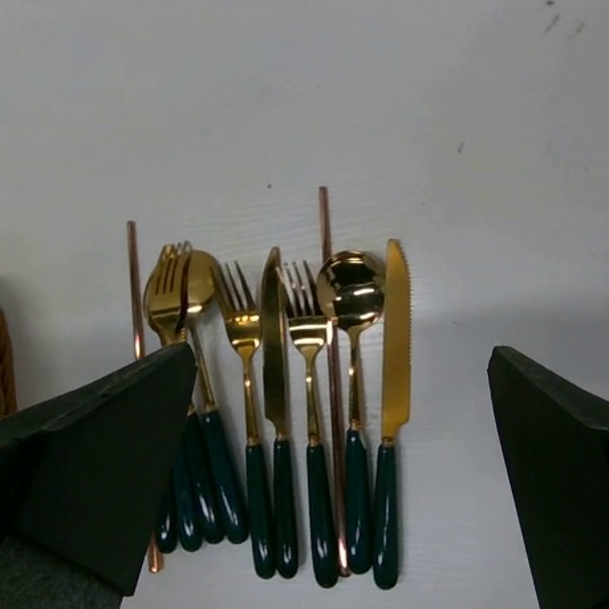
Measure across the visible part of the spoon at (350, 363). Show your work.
Real span ~ 18.0 cm
Opposite edges: (350, 251), (350, 568)
Span in the image = 568 - 251 = 317 px
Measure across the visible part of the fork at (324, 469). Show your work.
Real span ~ 17.7 cm
Opposite edges: (303, 276), (336, 578)
Span in the image = sqrt((336 - 303)**2 + (578 - 276)**2) = 304 px
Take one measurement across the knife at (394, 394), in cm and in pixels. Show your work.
Real span ~ 18.8 cm
Opposite edges: (385, 588), (402, 254)
Span in the image = sqrt((402 - 385)**2 + (588 - 254)**2) = 334 px
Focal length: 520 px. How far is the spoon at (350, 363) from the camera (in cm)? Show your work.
Depth = focal length * real span / span in the image = 520 * 18.0 / 317 = 29.5 cm
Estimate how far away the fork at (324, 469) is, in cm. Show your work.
Depth = focal length * real span / span in the image = 520 * 17.7 / 304 = 30.3 cm
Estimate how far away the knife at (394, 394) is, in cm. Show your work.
Depth = focal length * real span / span in the image = 520 * 18.8 / 334 = 29.3 cm
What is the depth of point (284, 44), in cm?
32.1
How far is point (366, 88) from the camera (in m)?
0.307
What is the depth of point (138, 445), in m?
0.113
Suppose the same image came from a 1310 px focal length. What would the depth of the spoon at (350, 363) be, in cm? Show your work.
Depth = focal length * real span / span in the image = 1310 * 18.0 / 317 = 74.4 cm
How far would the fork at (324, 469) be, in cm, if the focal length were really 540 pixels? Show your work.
Depth = focal length * real span / span in the image = 540 * 17.7 / 304 = 31.4 cm
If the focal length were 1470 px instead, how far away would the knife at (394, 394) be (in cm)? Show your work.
Depth = focal length * real span / span in the image = 1470 * 18.8 / 334 = 82.7 cm
